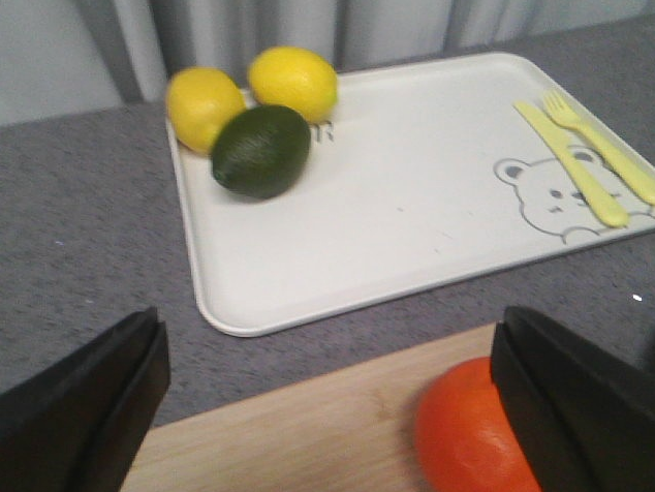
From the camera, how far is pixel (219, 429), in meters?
Roughly 0.269 meters from the viewpoint.
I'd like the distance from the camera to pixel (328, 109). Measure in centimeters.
Roughly 43.5 centimeters.
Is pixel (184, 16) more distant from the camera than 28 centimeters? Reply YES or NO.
YES
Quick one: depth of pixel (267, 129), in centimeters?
Roughly 36.1 centimeters.
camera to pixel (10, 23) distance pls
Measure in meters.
It's about 0.398 meters away.
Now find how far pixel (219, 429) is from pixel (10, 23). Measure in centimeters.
My estimate is 35.9 centimeters.
